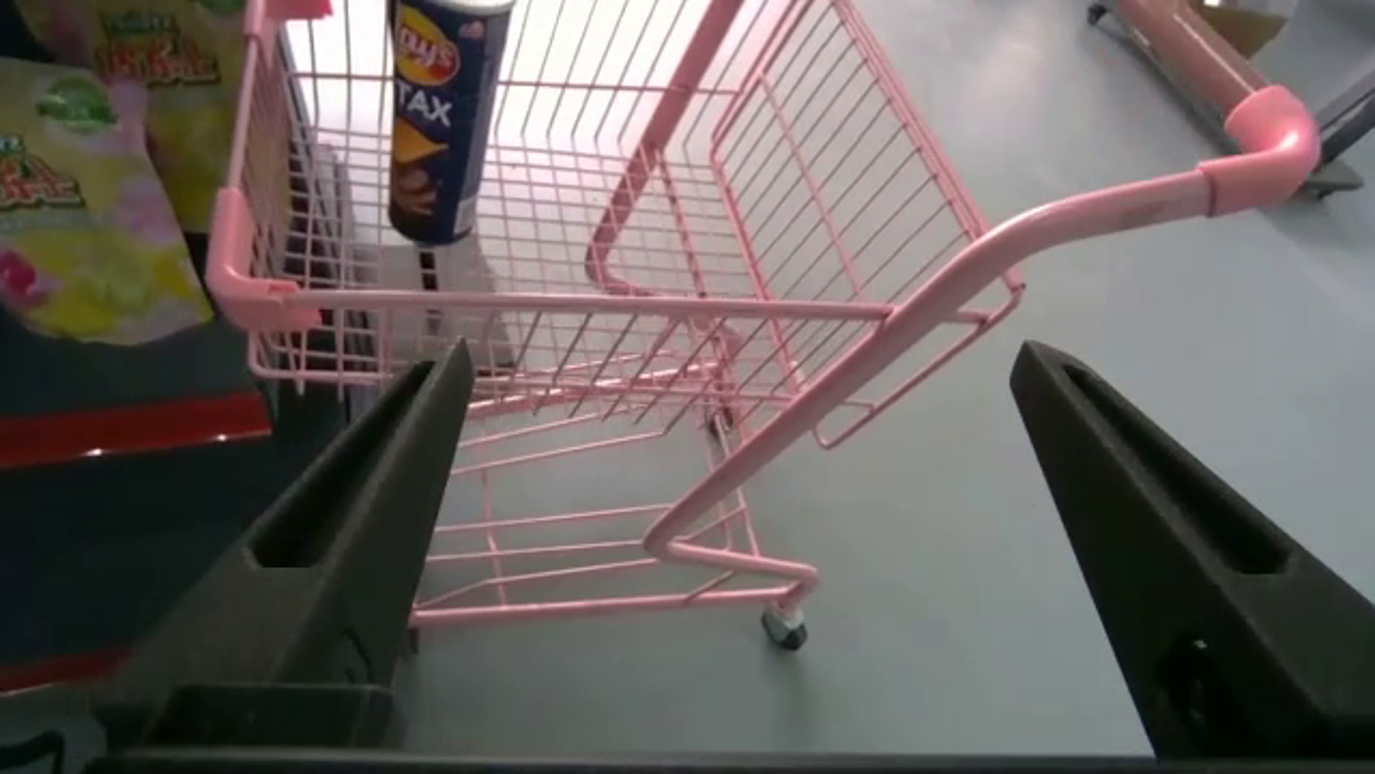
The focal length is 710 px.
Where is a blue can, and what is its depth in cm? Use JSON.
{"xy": [445, 31], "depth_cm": 42.2}
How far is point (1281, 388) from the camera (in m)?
1.801
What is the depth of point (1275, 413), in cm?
174.4
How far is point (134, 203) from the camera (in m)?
0.476
